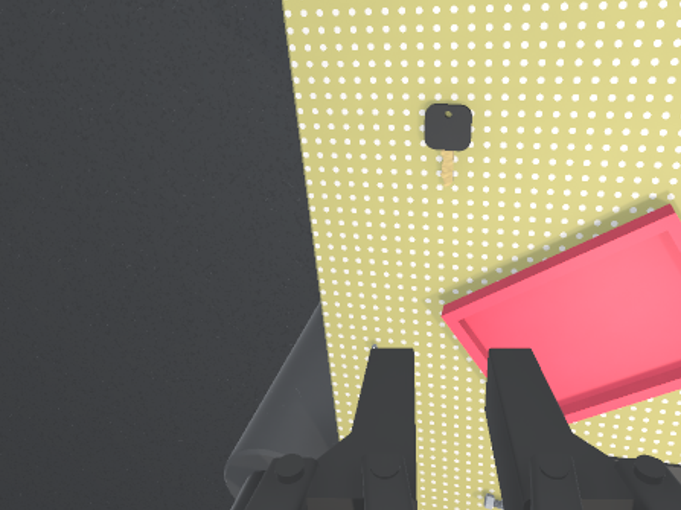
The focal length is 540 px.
- Find out if the key at 448,133 is farther than 20 cm from the camera
(Y/N)
- Y
- Which is farther out, the spot at pixel 162,195 or the bolt at 492,503?
- Checking the spot at pixel 162,195 against the bolt at 492,503, the farther from the camera turns out to be the spot at pixel 162,195.
- Is the camera more than 20 cm away from the tray at 610,318? (Y/N)
- Y
- what is distance of the spot at pixel 296,297 to the camera
- Seen from the camera, the spot at pixel 296,297 lies at a depth of 153.9 cm.
- Depth of the spot at pixel 346,259 from the viewer?
- Along the camera's viewing axis, the spot at pixel 346,259 is 37.1 cm out.
- distance from camera to the spot at pixel 410,308?
- In this image, the depth of the spot at pixel 410,308 is roughly 37.6 cm.
